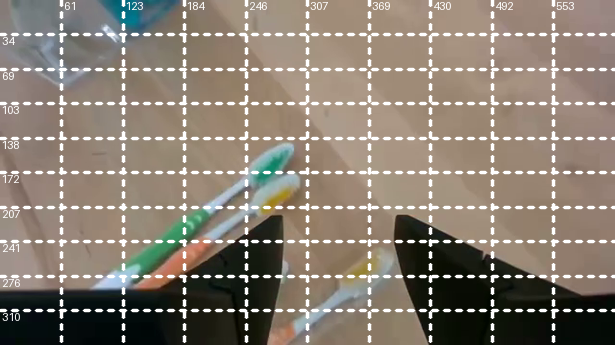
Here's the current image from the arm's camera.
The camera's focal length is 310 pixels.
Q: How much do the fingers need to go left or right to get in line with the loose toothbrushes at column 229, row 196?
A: 5.9cm to the left
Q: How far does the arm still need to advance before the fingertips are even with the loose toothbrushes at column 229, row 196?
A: roughly 7.5cm
